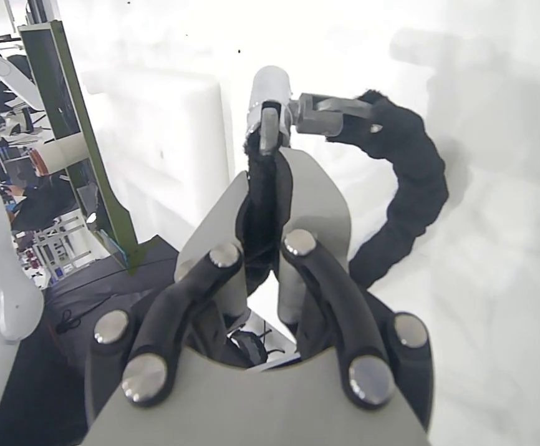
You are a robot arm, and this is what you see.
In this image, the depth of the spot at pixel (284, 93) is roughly 4.8 inches.
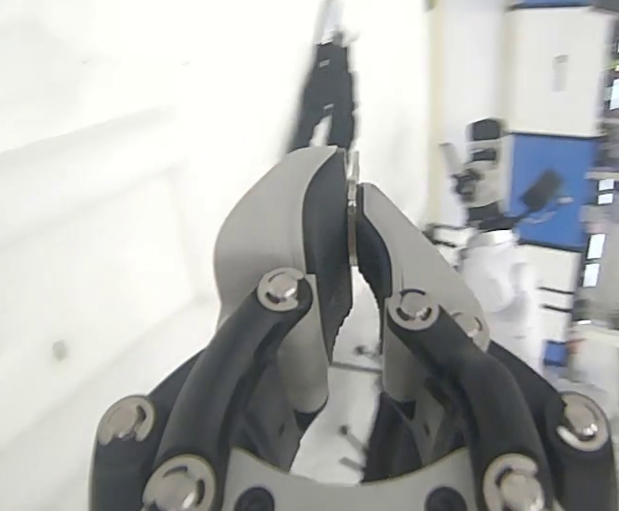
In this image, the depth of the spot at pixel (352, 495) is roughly 2.6 inches.
